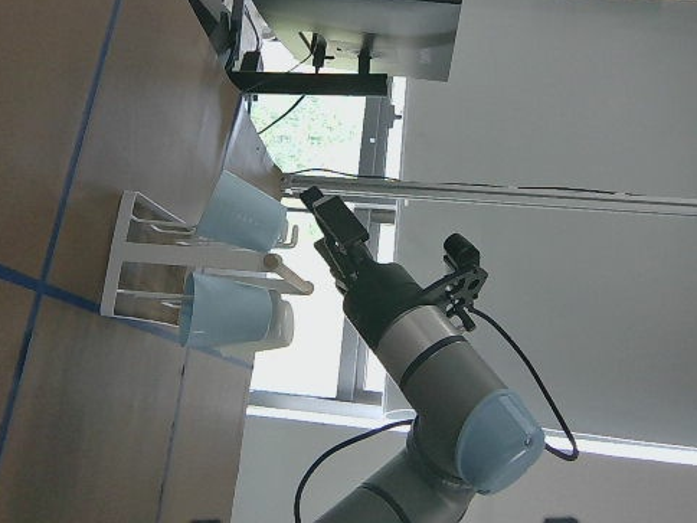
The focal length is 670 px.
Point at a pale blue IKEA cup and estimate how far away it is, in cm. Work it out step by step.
Pixel: (236, 212)
Edges: (209, 202), (284, 236)
Size in pixels = √((284 − 209)² + (236 − 202)²) = 82 px
True size ≈ 8.7 cm
Depth = focal length × true size / size in pixels = 670 × 8.7 / 82 = 71.1 cm
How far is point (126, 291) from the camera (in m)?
0.698
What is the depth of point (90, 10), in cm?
61.5
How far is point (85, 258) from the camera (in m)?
0.639
